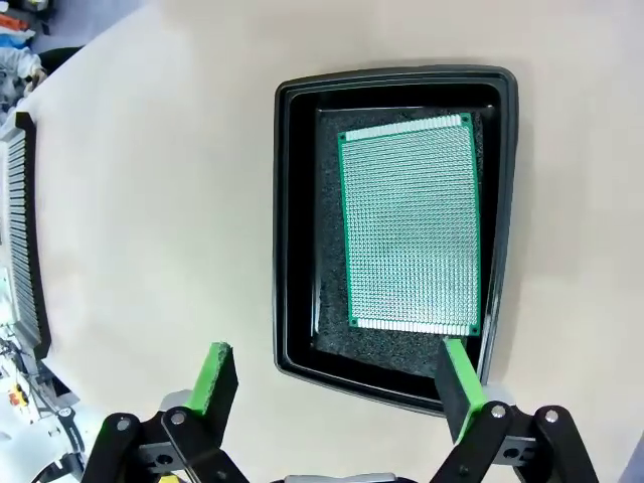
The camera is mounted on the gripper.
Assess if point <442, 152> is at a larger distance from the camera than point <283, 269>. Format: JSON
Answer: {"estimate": false}
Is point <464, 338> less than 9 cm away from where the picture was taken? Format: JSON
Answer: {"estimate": false}
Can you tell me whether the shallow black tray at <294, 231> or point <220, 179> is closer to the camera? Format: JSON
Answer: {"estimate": "shallow black tray at <294, 231>"}
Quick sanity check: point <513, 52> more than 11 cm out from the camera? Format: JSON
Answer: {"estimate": true}
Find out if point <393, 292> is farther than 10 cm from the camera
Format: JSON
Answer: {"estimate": true}
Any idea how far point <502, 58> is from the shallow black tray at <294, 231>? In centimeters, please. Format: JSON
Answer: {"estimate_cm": 16.9}
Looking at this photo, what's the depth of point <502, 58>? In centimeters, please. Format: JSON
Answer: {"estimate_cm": 17.5}
